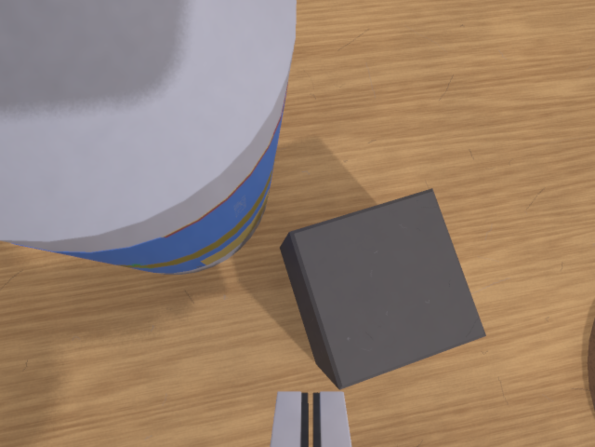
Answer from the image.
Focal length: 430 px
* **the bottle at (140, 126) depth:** 48 millimeters
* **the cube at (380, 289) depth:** 117 millimeters
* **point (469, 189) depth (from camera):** 171 millimeters
